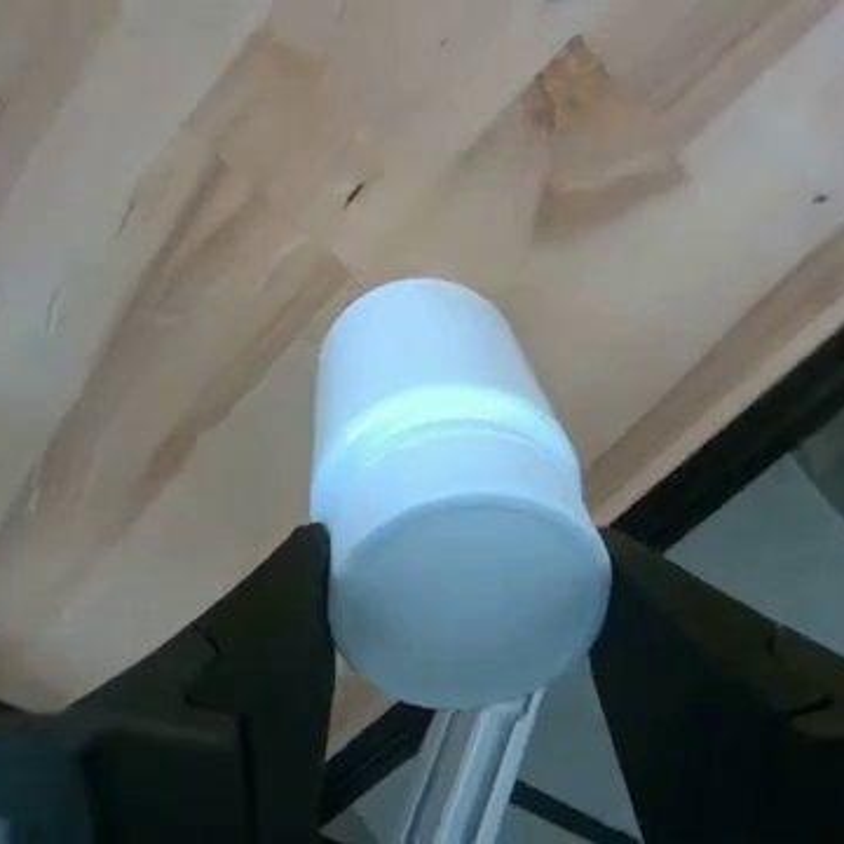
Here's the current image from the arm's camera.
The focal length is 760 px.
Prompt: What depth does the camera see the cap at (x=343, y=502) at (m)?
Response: 0.097 metres

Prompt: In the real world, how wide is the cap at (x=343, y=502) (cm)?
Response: 3.3 centimetres

